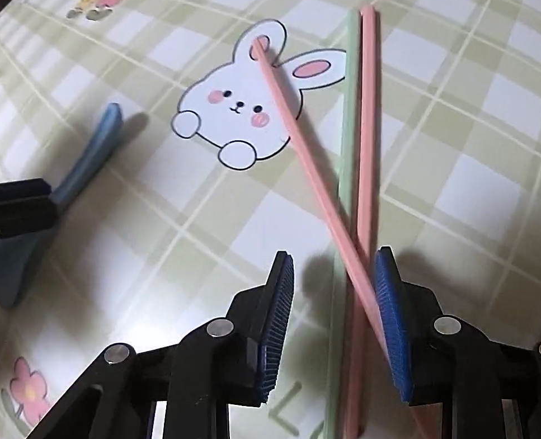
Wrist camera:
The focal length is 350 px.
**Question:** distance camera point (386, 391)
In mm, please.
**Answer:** 118

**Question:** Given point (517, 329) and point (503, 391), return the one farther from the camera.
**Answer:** point (517, 329)

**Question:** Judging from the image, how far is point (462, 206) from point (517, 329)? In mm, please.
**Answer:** 60

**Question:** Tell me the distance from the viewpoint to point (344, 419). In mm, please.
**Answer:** 118

